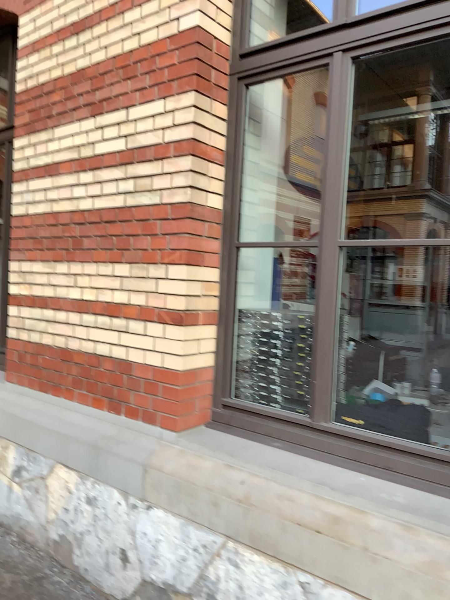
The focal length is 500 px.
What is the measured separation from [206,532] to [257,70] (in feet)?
6.70

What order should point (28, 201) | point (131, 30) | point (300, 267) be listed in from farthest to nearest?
1. point (300, 267)
2. point (28, 201)
3. point (131, 30)

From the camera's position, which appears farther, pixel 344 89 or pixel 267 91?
pixel 267 91

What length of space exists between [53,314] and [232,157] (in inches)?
54.4

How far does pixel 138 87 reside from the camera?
2471mm

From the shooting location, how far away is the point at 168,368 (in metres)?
2.36

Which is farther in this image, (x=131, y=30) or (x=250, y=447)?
(x=131, y=30)

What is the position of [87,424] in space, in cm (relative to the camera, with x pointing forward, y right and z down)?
(257, -71, 68)

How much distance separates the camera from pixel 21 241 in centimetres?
310

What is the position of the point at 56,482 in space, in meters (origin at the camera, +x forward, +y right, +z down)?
(2.70, -0.91, 1.03)

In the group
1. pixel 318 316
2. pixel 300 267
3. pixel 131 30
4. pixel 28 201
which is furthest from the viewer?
pixel 300 267

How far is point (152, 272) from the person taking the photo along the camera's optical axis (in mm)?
2416

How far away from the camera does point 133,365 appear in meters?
2.48

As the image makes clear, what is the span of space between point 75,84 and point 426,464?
258 cm

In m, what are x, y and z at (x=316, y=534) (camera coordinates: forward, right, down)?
(1.72, 0.32, 0.83)

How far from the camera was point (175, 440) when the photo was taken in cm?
225

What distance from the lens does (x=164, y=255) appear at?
2.39m

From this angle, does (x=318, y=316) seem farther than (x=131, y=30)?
No

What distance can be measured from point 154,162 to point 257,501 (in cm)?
159

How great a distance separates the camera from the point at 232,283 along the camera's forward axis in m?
2.43

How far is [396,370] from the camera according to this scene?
13.5 feet

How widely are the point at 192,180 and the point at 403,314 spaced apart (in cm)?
318

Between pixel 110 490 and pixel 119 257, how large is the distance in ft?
3.78
